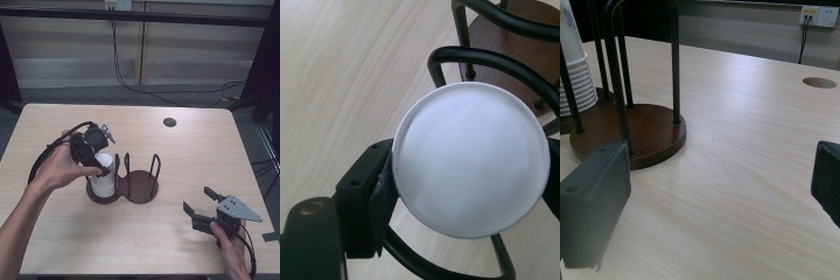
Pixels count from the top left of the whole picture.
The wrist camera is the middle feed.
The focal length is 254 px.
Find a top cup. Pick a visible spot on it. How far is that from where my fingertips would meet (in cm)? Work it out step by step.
Where the fingertips would meet: at (467, 157), depth ≈ 11.4 cm
Top cup: at (471, 160), depth ≈ 8.4 cm
Forward = object depth - fingertip depth = 8.4 - 11.4 = -3.0 cm
Right of the fingertips ≈ -0.1 cm
Down from the fingertips ≈ -0.1 cm
Distance = sqrt(forward^2 + right^2 + down^2) = sqrt((-3.0)^2 + (-0.1)^2 + (-0.1)^2) = 3.0 cm
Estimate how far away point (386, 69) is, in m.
0.243
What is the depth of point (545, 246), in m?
0.212
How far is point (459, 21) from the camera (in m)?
0.135
